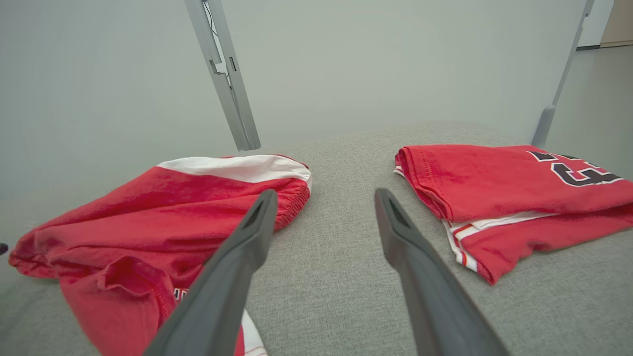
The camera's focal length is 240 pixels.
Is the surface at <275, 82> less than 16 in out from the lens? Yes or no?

no

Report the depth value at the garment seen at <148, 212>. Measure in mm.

224

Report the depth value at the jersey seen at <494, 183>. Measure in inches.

10.0

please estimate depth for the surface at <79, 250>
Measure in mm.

187

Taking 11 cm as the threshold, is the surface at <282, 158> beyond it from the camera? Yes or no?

yes

